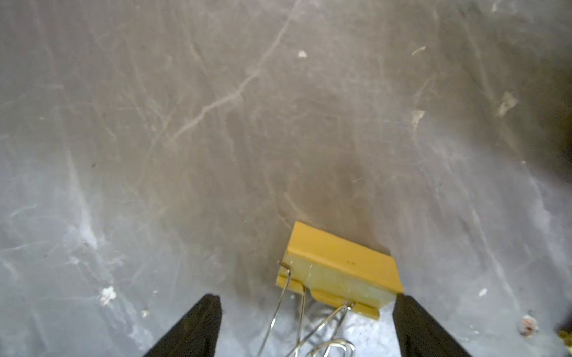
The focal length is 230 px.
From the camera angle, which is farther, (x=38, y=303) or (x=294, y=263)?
(x=38, y=303)

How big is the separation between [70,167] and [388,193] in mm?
155

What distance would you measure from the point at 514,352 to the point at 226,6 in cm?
21.4

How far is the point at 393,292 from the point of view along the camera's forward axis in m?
0.096

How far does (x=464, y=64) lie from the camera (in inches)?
4.03

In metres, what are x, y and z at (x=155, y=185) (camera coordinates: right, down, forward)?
(-0.063, 0.003, 0.117)

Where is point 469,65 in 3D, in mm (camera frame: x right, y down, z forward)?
(87, -50, 102)

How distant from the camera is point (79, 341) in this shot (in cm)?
12.5

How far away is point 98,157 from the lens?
0.118 meters

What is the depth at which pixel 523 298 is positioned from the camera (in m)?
0.106

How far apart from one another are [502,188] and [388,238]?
60 mm

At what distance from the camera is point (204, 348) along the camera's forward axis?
0.091 meters

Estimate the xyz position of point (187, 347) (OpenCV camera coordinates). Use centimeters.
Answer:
(-3.3, 5.3, 8.0)

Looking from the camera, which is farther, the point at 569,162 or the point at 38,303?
the point at 38,303

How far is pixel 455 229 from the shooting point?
10.7 cm

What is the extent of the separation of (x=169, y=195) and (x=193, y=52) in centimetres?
6.5

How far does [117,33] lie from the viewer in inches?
4.51

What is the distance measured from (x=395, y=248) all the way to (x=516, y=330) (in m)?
0.074

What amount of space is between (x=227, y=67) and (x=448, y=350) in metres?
0.130

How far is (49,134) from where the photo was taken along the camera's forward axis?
0.120 meters
